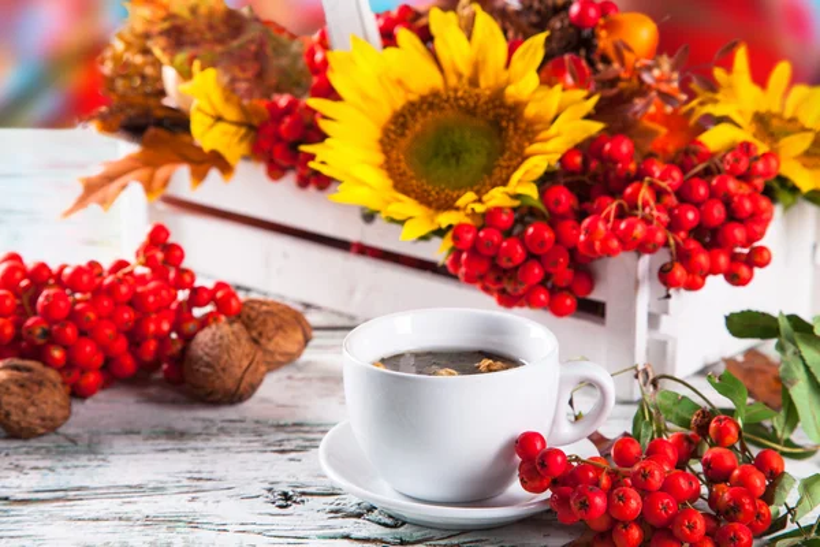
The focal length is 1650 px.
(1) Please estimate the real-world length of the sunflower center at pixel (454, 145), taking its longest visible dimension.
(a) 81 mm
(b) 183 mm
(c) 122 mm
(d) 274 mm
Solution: a
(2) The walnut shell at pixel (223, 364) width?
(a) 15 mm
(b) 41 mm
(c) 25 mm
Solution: b
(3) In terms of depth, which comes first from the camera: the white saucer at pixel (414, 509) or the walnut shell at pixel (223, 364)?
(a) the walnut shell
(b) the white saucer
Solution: b
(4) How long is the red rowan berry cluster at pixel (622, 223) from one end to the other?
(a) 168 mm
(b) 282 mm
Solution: a
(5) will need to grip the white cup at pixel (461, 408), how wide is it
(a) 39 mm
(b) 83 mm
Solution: b
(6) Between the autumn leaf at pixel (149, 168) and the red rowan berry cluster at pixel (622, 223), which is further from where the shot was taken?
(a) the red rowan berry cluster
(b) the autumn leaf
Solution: b
